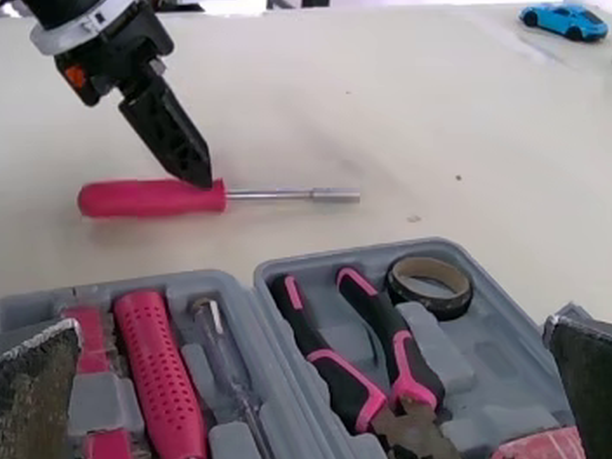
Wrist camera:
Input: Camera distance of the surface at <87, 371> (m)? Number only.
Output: 0.275
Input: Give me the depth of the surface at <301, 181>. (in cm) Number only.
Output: 45.5
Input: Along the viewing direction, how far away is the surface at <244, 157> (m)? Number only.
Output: 0.475
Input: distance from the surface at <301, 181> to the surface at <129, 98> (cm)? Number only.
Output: 12.6
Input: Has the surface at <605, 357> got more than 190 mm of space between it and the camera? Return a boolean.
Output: False
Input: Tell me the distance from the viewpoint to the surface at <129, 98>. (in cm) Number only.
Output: 38.7
